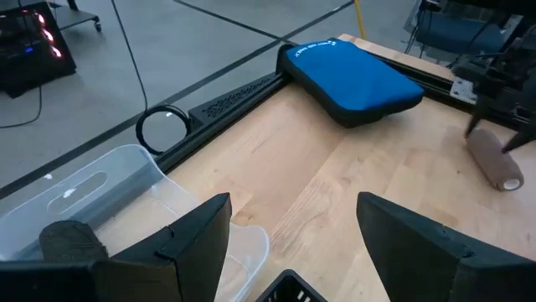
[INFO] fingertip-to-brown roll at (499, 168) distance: 41.4 centimeters
